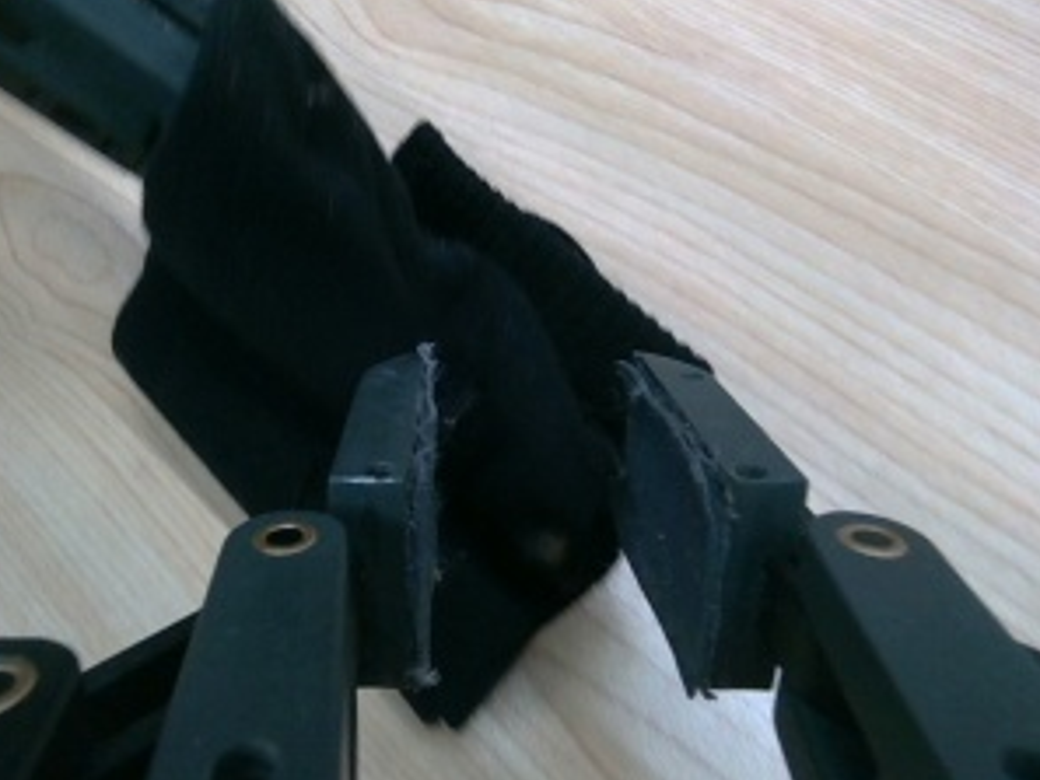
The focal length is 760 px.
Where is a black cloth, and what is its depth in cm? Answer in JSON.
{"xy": [334, 253], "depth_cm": 9.5}
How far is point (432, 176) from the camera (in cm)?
15.9
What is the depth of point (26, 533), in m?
0.15
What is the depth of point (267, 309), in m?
0.10
